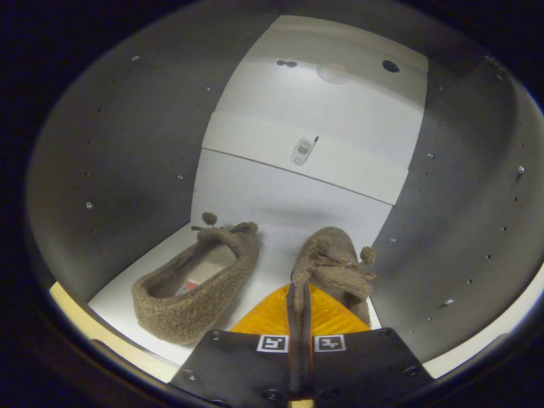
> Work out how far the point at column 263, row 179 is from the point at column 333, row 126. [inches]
5.8 in
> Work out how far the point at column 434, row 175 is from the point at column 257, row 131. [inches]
10.6 in
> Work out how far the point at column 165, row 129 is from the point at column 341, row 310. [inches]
10.6 in
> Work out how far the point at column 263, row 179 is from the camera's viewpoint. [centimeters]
29.1 cm
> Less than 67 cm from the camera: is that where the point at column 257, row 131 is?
Yes
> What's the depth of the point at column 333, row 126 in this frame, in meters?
0.253 m
